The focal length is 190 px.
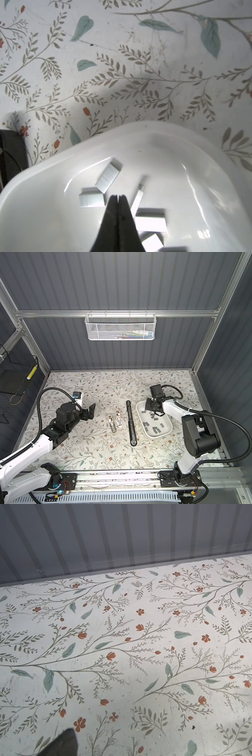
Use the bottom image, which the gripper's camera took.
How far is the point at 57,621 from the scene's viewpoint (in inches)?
16.51

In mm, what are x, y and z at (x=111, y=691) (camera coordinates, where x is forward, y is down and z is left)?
(306, 88, 18)

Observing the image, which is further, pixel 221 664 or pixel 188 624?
pixel 188 624

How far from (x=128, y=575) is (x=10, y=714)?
1.088 feet

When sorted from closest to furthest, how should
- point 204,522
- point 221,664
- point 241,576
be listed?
point 221,664
point 241,576
point 204,522

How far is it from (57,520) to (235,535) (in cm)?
44.6

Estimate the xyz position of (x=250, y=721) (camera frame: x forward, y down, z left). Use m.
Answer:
(0.235, 0.119, -0.172)

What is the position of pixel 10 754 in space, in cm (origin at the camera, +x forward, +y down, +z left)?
(28.3, 14.6, 13.8)

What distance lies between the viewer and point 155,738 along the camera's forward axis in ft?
0.83

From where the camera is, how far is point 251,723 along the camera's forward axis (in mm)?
233

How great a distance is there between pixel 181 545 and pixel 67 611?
1.071 feet

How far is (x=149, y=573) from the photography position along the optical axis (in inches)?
18.69

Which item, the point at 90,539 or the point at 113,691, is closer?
the point at 113,691

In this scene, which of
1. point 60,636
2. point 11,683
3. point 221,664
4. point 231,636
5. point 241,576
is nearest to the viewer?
point 221,664

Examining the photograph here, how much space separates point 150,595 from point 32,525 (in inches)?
11.25

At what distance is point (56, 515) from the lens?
1.488 feet

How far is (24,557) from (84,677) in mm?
342

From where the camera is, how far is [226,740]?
0.23 meters

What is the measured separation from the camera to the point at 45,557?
52.1 cm

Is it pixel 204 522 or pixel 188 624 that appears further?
pixel 204 522

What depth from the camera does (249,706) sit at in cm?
24.7

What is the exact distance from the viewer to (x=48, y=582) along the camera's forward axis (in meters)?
0.51

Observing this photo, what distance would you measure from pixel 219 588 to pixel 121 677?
28.3 centimetres
